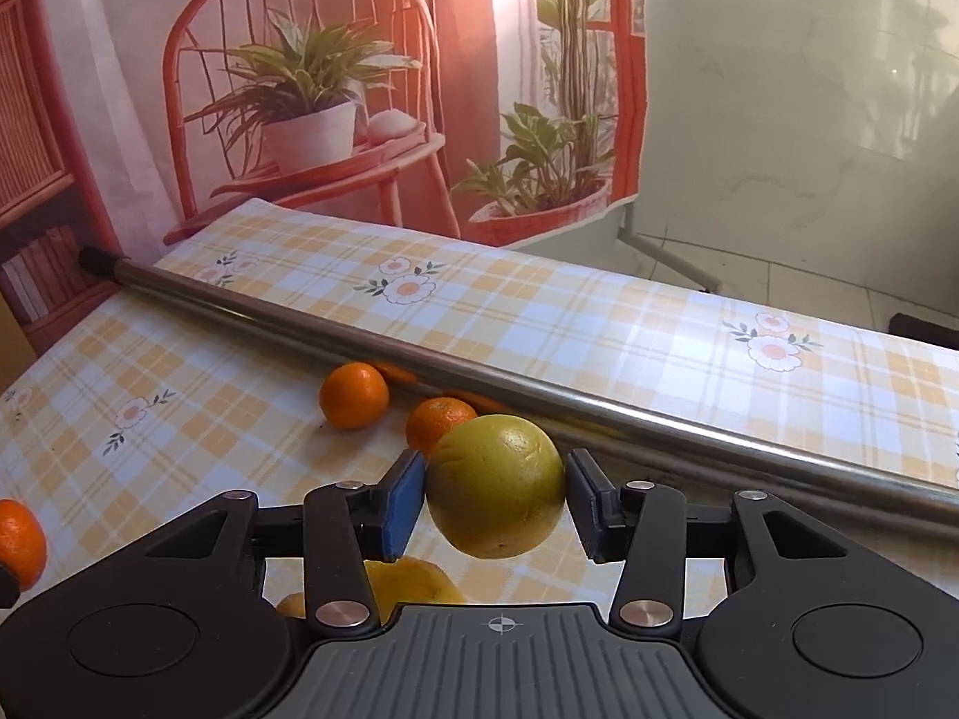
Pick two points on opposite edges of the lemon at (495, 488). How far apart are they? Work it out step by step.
True span ≈ 3.9 cm
Edges: (495, 414), (495, 559)
Span in the image = 559 − 414 = 145 px
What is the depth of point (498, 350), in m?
0.325
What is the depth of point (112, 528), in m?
0.228
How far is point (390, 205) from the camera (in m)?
0.789
